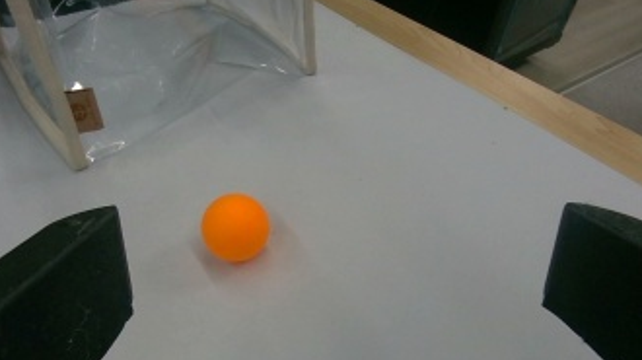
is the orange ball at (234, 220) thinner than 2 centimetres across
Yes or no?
no
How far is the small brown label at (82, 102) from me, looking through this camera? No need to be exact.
Roughly 28 centimetres from the viewpoint.
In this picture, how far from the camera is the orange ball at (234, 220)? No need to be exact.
I'd say 24 centimetres.
